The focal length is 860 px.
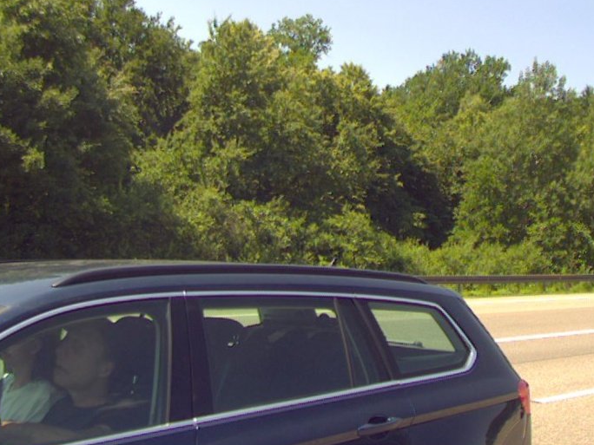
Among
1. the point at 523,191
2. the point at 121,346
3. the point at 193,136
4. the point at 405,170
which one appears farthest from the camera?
the point at 405,170

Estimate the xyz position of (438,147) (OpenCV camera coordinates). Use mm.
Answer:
(9574, -4901, 59937)

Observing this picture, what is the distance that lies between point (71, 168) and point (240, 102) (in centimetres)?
974

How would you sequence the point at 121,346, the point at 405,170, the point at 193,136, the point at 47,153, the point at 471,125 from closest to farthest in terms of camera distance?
the point at 121,346
the point at 47,153
the point at 193,136
the point at 405,170
the point at 471,125

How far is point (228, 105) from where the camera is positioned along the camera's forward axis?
35.7 metres

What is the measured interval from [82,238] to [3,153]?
4.73 metres

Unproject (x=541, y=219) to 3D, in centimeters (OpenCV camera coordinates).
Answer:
(1302, -15, 4708)

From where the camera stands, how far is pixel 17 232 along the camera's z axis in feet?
81.3

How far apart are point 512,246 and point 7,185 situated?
29.2 meters

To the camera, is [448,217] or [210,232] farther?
[448,217]

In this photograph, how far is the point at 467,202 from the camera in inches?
1982

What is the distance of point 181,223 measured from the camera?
2939 cm

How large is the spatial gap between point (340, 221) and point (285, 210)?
8.65ft

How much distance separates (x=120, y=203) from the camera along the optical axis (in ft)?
93.5

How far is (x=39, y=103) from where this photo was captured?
1003 inches

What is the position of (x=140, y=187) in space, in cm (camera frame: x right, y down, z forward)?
(-546, -115, 2965)

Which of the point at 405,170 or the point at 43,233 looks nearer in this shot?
the point at 43,233

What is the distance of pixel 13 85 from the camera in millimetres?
24961

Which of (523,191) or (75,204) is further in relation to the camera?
(523,191)

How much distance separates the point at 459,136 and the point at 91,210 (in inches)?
1608

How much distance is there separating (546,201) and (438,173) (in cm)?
1080

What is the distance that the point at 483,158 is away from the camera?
5366 cm

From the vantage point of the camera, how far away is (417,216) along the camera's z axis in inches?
2103
